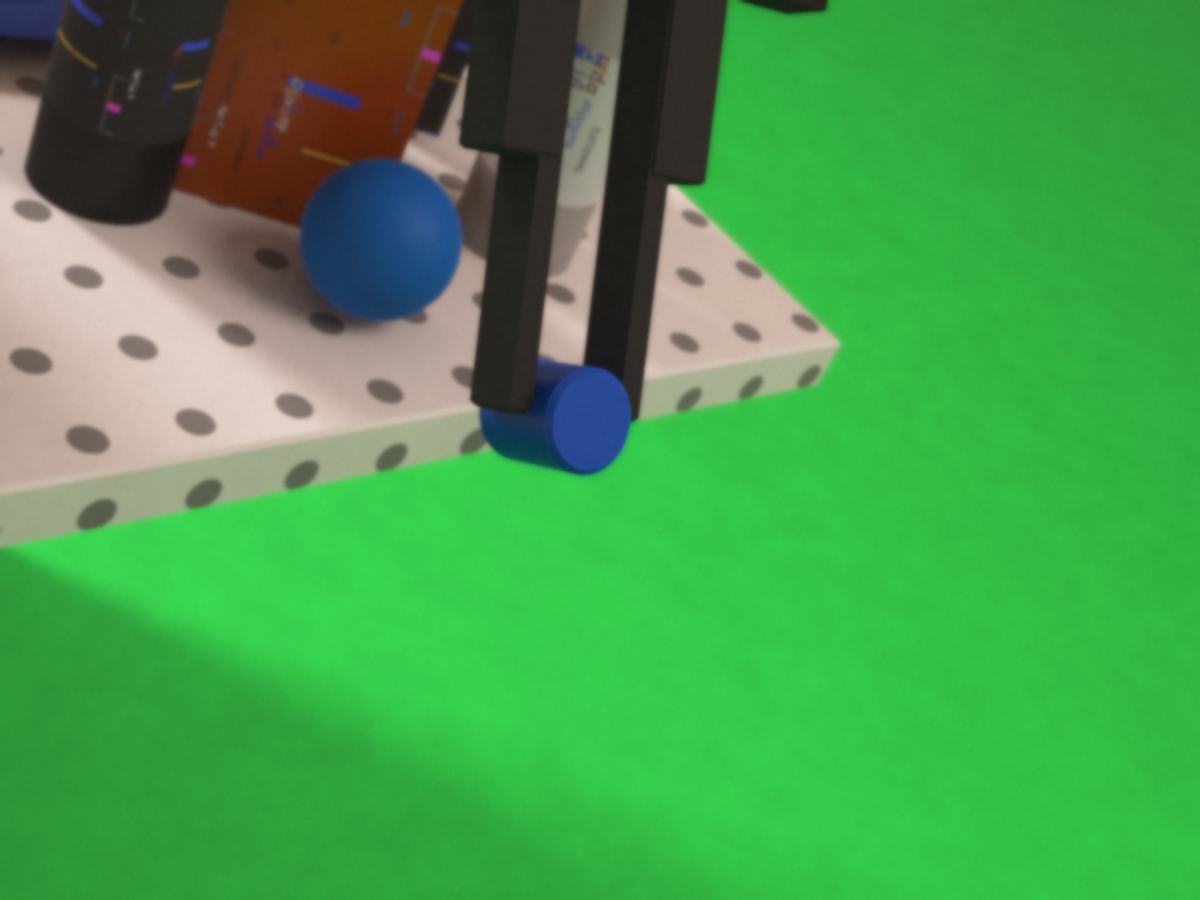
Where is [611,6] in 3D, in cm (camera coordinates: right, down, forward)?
(0.5, -18.6, 78.5)

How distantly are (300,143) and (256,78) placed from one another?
3.4 centimetres

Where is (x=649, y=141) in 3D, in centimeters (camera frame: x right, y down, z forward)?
(1.2, -7.4, 44.7)

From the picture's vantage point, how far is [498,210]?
43.9cm

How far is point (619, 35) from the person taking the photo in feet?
2.60

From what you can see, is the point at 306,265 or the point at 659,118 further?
the point at 306,265

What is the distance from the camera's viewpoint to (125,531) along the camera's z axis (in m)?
1.80

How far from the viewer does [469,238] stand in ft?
2.83

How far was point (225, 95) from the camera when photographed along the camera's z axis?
30.66 inches

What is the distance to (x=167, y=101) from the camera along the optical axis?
2.423 feet

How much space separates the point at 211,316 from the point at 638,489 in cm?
145.6

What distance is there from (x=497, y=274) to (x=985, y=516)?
2.07 metres

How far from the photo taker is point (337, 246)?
2.439ft

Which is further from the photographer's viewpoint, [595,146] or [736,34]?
[736,34]

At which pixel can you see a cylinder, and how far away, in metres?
(564, 421), 0.433 metres

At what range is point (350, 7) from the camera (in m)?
0.76

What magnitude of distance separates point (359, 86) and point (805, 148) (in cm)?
242.3
